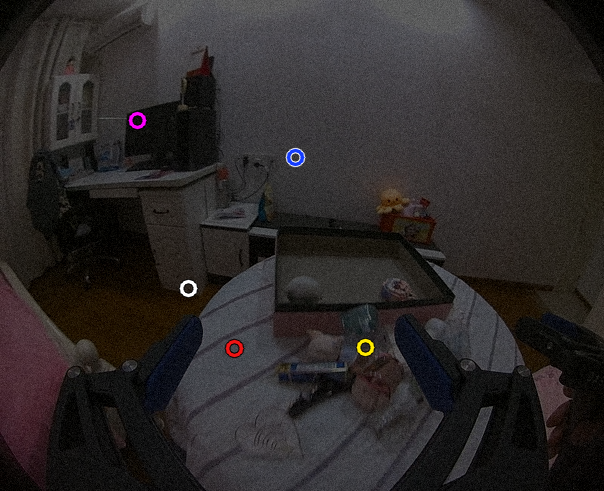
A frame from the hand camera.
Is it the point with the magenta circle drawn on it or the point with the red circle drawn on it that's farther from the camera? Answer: The point with the magenta circle drawn on it, by depth.
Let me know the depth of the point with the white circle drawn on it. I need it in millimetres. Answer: The point with the white circle drawn on it sits about 1337 mm away.
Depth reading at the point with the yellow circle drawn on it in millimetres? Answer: The depth is 275 mm.
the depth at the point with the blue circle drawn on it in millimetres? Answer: 1407 mm, roughly.
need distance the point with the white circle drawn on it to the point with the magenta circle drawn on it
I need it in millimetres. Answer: Around 1271 mm.
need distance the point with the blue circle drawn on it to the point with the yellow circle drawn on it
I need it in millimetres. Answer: Close to 1339 mm.
